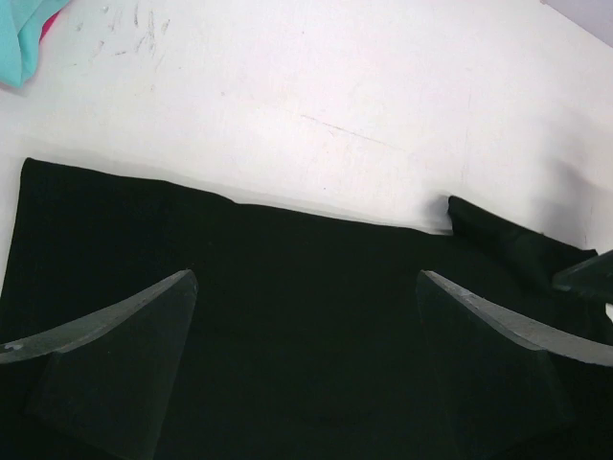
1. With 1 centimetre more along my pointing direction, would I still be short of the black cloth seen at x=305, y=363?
yes
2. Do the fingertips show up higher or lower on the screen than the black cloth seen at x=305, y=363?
higher
